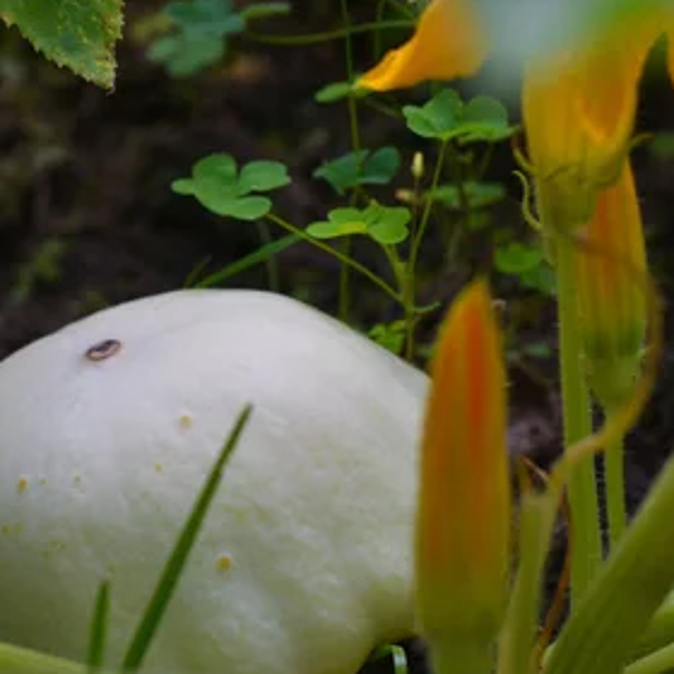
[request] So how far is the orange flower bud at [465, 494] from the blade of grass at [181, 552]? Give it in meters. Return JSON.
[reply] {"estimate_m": 0.106}
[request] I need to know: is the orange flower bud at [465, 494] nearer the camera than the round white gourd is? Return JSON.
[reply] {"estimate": true}
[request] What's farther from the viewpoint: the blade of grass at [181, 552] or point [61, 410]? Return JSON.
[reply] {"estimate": "point [61, 410]"}
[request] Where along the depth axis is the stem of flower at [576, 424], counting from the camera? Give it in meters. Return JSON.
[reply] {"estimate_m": 0.748}
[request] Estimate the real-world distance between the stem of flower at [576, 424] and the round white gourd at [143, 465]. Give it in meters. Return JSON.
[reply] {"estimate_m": 0.170}
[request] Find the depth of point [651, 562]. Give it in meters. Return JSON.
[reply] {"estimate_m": 0.656}
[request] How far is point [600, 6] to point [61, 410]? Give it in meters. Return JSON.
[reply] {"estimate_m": 0.415}
